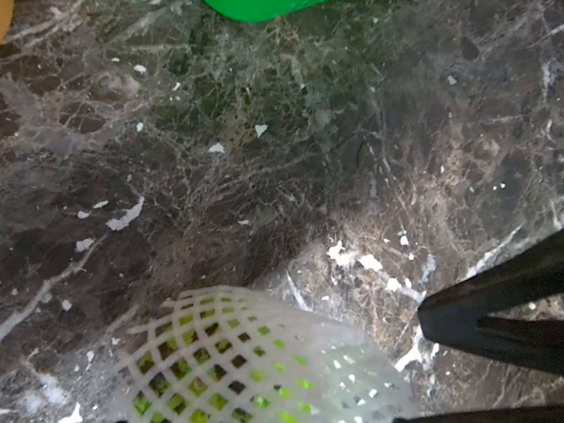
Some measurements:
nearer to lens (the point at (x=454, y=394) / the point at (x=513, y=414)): the point at (x=513, y=414)
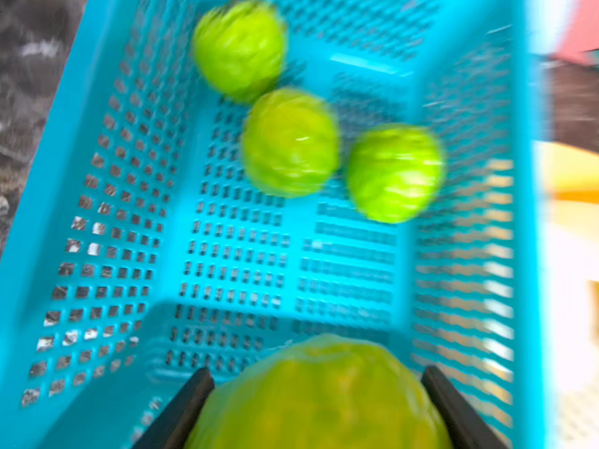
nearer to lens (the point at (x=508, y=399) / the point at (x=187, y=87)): the point at (x=508, y=399)
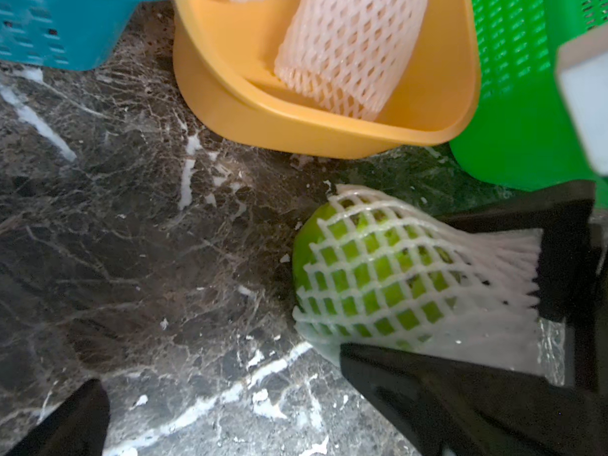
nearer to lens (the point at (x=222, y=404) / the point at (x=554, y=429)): the point at (x=554, y=429)
